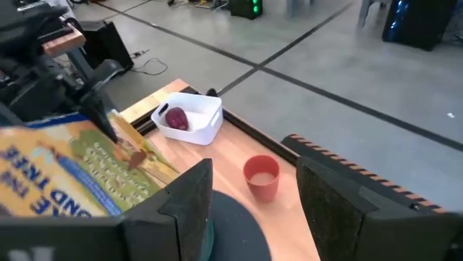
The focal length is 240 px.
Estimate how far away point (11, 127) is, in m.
0.250
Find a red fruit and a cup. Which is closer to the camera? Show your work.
Red fruit: pixel (176, 116), depth ≈ 73.3 cm
Cup: pixel (261, 170), depth ≈ 54.9 cm
Depths: 54.9 < 73.3
Answer: cup
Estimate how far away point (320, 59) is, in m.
2.363
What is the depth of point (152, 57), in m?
3.081
